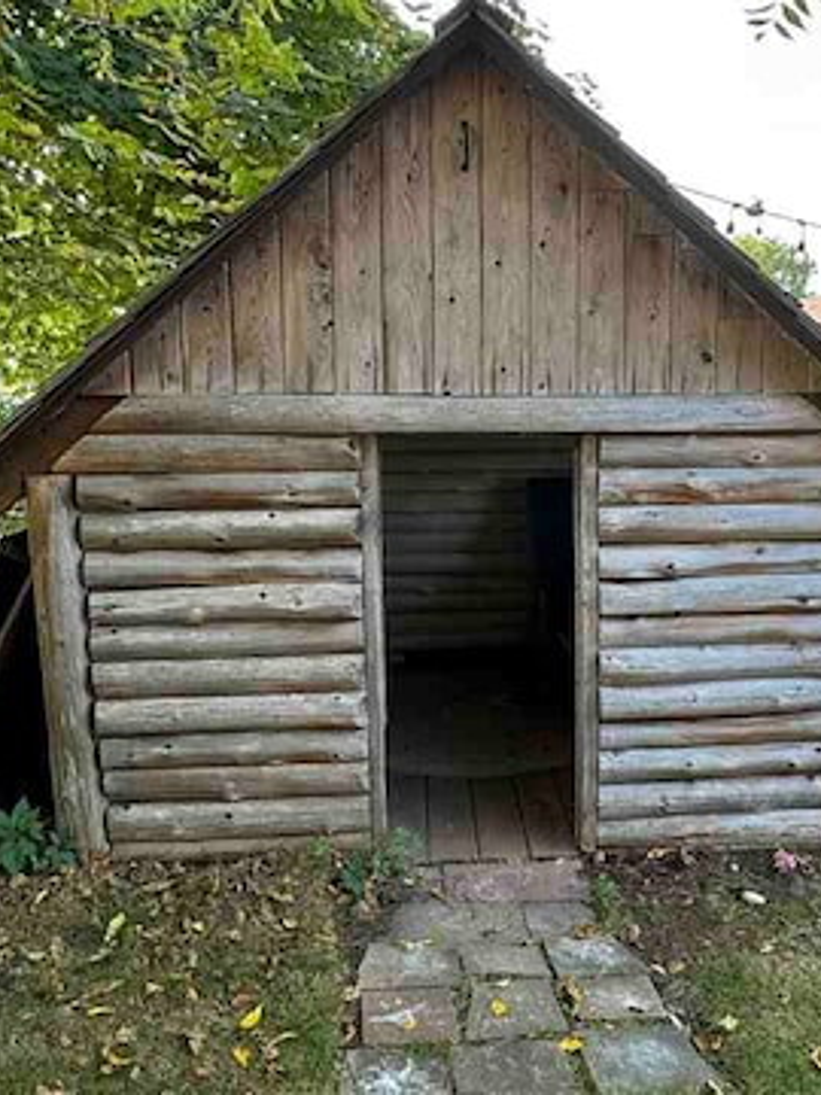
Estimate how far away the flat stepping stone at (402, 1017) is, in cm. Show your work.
Endpoints: (359, 1019), (457, 1015)
Real size ≈ 32.4 cm
Apparent size = √((457 - 359)² + (1019 - 1015)²) = 98 px
Focal length ≈ 970 px
Depth = focal length × real size / apparent size = 970 × 32.4 / 98 = 320.7 cm
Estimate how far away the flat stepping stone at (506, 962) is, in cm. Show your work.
Endpoints: (462, 960), (545, 960)
Real size ≈ 30.6 cm
Apparent size = 545 - 462 = 83 px
Depth = focal length × real size / apparent size = 970 × 30.6 / 83 = 357.6 cm
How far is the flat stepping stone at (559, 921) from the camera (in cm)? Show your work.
Endpoints: (526, 924), (594, 912)
Real size ≈ 27.6 cm
Apparent size = √((594 - 526)² + (924 - 912)²) = 69 px
Depth = focal length × real size / apparent size = 970 × 27.6 / 69 = 388.0 cm
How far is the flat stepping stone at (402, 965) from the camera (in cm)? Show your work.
Endpoints: (357, 969), (460, 969)
Real size ≈ 37.1 cm
Apparent size = 460 - 357 = 103 px
Depth = focal length × real size / apparent size = 970 × 37.1 / 103 = 349.4 cm
